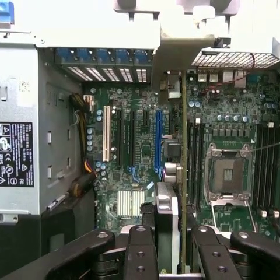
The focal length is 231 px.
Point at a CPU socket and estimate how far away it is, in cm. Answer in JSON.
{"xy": [227, 174], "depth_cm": 37.6}
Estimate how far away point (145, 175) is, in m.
0.37
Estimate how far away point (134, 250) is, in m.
0.09
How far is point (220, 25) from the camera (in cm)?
37.9
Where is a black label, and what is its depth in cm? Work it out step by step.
Location: (7, 155)
Edges: (6, 122), (8, 186)
Span in the image = √((8 − 6)² + (186 − 122)²) = 64 px
True span ≈ 6.3 cm
Distance from the camera = focal length × true span / span in the image = 231 × 6.3 / 64 = 22.7 cm
